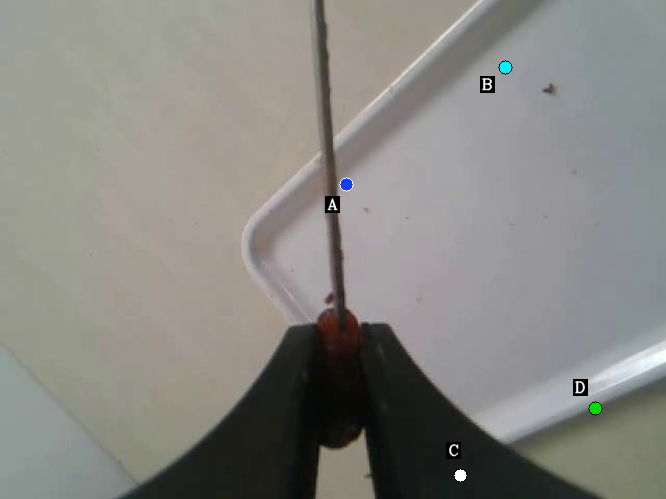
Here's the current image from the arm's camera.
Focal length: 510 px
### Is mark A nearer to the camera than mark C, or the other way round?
Mark C.

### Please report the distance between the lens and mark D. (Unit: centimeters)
27.6 cm.

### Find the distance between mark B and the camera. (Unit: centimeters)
24.5 cm.

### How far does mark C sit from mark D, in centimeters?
25.7 cm.

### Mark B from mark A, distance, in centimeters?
10.3 cm.

